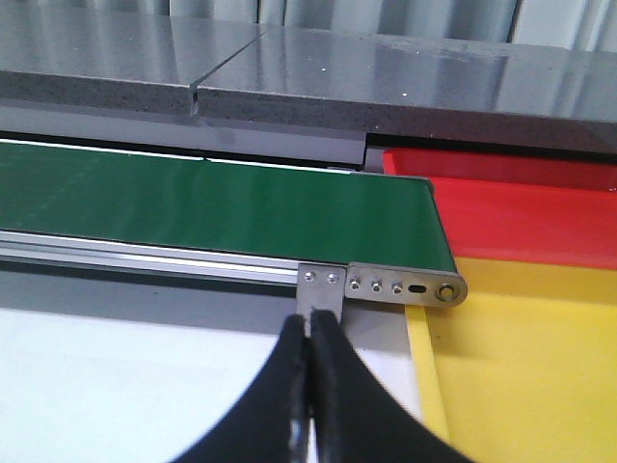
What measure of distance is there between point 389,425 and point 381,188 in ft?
1.21

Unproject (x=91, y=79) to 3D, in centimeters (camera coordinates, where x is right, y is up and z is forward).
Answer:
(-26.7, 17.5, 59.6)

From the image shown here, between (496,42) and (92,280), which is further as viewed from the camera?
(496,42)

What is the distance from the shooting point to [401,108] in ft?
1.90

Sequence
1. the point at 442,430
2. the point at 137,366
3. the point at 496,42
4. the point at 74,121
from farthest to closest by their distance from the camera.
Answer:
the point at 496,42 → the point at 74,121 → the point at 137,366 → the point at 442,430

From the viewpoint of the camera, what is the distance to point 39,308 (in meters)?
0.37

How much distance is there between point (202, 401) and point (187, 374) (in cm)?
2.5

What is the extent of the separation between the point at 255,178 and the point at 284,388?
35.9 cm

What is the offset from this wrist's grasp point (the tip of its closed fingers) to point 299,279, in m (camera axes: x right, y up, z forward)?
(-0.007, -0.009, 0.209)

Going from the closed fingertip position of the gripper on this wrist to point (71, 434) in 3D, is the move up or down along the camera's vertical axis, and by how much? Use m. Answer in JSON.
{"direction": "down", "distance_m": 0.092}

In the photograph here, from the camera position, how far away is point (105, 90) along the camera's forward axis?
60.1 centimetres

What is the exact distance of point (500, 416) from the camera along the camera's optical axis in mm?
300

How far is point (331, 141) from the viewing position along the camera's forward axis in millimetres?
631

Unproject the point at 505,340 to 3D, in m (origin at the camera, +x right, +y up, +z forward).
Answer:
(0.150, -0.090, 0.358)

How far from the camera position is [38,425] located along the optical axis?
0.28m

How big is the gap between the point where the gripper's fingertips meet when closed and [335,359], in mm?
28

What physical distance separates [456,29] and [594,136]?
69.5 cm

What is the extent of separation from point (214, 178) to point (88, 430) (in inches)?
8.70

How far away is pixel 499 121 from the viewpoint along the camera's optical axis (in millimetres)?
575

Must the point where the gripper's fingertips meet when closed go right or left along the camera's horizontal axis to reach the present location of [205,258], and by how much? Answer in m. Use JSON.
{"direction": "left", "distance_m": 0.072}

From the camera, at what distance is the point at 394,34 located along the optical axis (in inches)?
46.51

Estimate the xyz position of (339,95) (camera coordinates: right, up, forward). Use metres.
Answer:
(0.044, 0.159, 0.603)

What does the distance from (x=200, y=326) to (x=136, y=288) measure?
74mm

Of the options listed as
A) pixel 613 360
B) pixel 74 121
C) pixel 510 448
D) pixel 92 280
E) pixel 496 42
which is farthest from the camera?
pixel 496 42

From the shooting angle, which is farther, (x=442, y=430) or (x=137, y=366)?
(x=137, y=366)

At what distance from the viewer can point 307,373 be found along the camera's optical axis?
3.43 inches

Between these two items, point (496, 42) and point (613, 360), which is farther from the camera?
point (496, 42)
